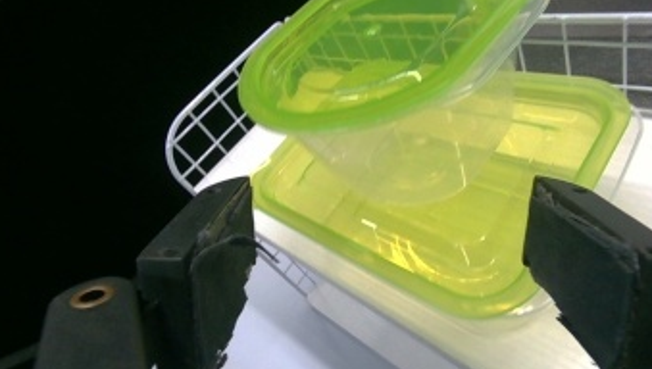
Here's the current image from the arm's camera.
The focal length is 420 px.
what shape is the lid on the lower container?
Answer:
rectangular with rounded corners
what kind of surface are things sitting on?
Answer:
a white surface with wire rails around it
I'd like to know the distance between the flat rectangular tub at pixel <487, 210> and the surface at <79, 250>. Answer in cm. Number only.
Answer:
122
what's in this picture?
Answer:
two clear plastic containers with green-yellow lids, one on top of the other, by a white wire rack, with black gripper fingers in front.
